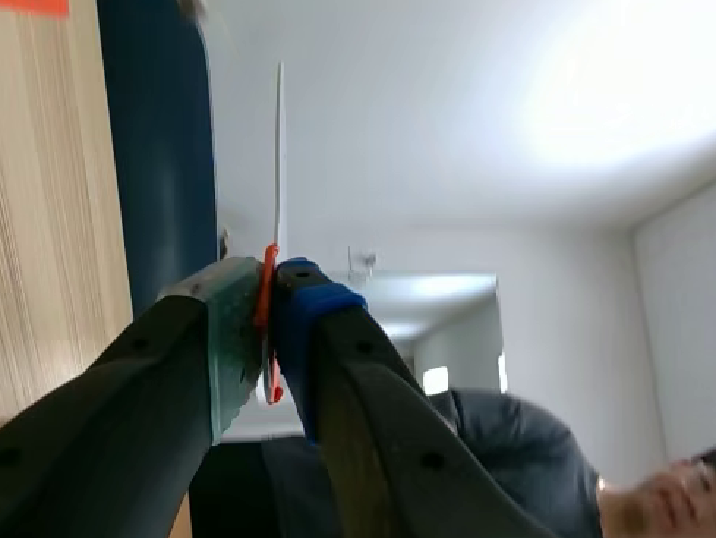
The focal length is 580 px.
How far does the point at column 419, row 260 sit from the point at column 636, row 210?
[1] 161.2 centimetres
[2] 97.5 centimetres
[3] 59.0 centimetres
2
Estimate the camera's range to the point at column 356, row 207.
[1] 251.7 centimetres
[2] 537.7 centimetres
1
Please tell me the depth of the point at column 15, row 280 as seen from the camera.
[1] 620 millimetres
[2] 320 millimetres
2
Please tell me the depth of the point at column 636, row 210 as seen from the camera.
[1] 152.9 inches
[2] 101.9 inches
2
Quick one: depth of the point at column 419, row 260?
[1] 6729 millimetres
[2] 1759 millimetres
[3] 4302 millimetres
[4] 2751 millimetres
4
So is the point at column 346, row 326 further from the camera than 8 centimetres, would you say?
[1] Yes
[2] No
1
